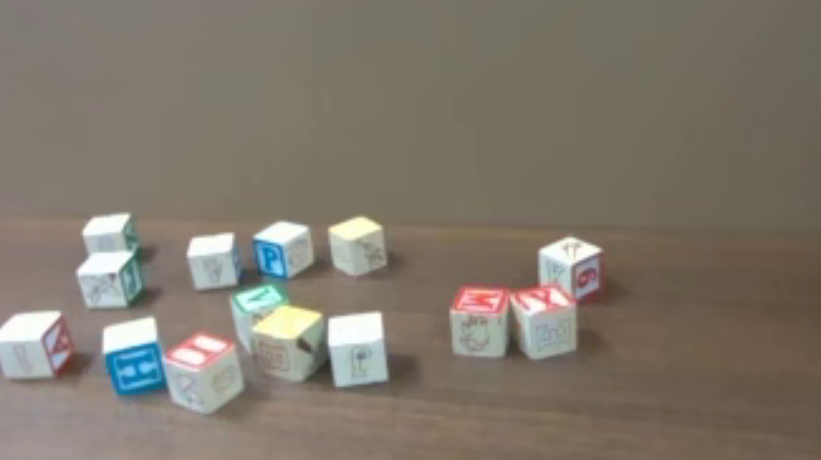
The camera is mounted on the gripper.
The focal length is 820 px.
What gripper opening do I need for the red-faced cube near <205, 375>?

0.040 m

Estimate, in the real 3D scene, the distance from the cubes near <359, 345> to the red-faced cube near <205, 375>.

0.083 m

